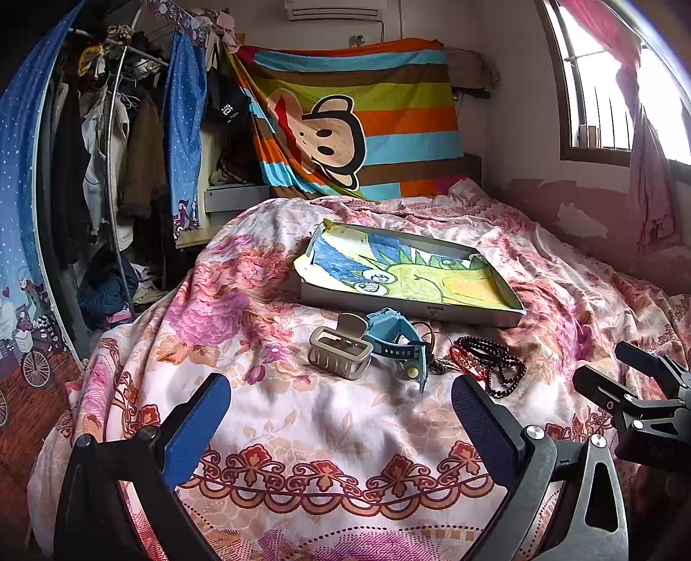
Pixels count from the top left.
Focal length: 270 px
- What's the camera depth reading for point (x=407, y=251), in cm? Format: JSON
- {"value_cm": 51.9}
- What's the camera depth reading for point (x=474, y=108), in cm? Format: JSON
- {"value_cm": 149.4}
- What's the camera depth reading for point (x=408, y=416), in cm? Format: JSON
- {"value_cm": 19.7}
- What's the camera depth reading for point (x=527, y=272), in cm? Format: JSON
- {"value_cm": 56.9}
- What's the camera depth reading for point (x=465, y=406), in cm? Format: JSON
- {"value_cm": 9.1}
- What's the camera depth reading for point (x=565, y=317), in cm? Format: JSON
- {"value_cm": 33.6}
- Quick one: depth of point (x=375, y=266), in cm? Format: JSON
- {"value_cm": 46.1}
